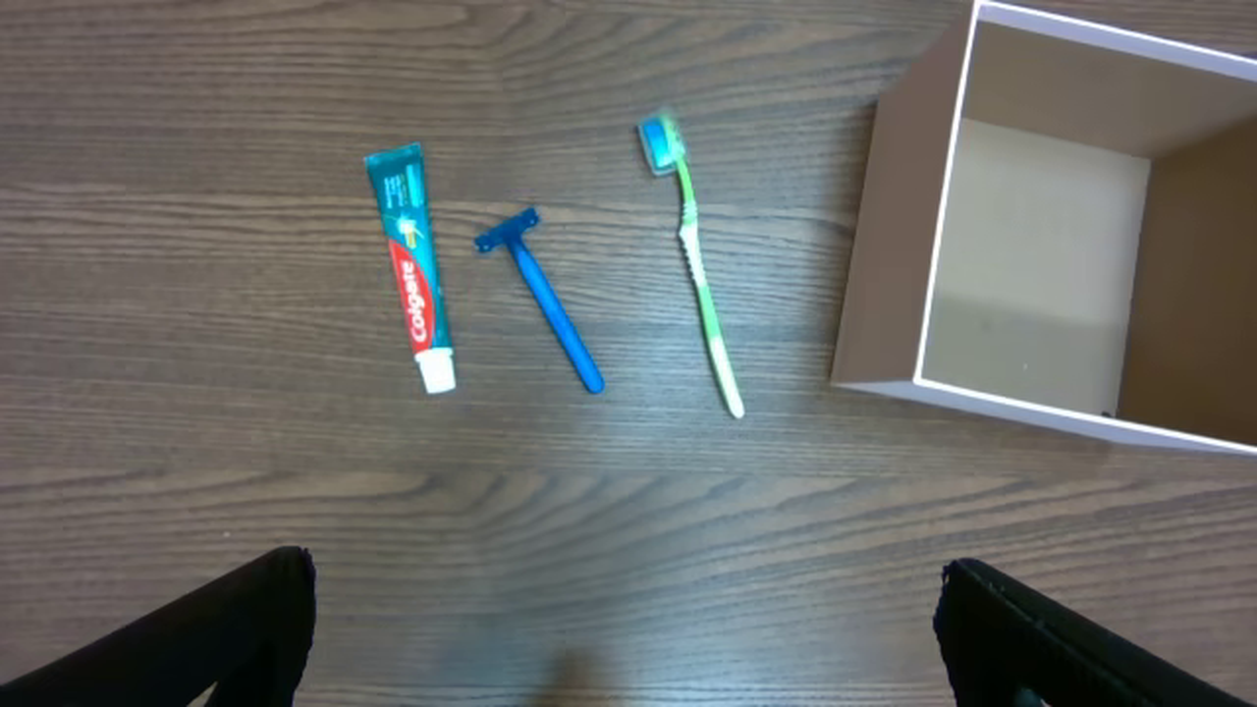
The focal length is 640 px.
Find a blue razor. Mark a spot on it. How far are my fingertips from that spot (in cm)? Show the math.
Where the fingertips would meet: pixel (623, 580), depth: about 9.5 cm
Blue razor: pixel (507, 232), depth: about 37.0 cm
Forward = object depth - fingertip depth = 37.0 - 9.5 = 27.5 cm
Right of the fingertips: about -7.0 cm
Down from the fingertips: about -10.4 cm
Straight-line distance = sqrt(forward^2 + right^2 + down^2) = sqrt(27.5^2 + (-7.0)^2 + (-10.4)^2) = 30.2 cm
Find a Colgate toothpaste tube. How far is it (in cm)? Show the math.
Location: (395, 167)
Opposite edges: (391, 149), (450, 390)
Apparent span = sqrt((450 - 391)^2 + (390 - 149)^2) = 248 px
Actual span: about 14.7 cm
Depth = focal length * actual span / apparent span = 640 * 14.7 / 248 = 37.9 cm
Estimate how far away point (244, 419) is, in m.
0.364
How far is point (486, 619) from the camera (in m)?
0.365
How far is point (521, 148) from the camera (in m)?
0.384
